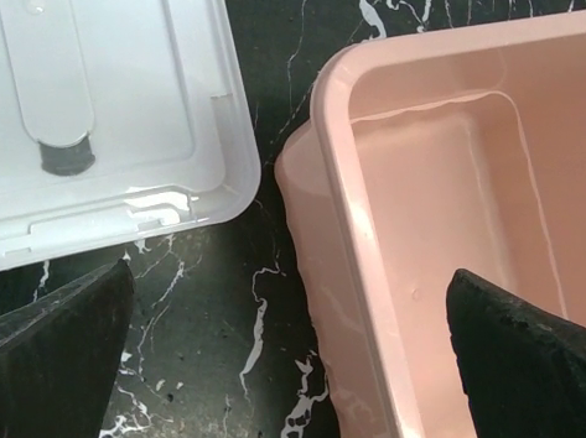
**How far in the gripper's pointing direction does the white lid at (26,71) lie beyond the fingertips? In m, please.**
Around 0.174 metres.

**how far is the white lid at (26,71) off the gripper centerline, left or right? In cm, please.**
Left: 15.2 centimetres.

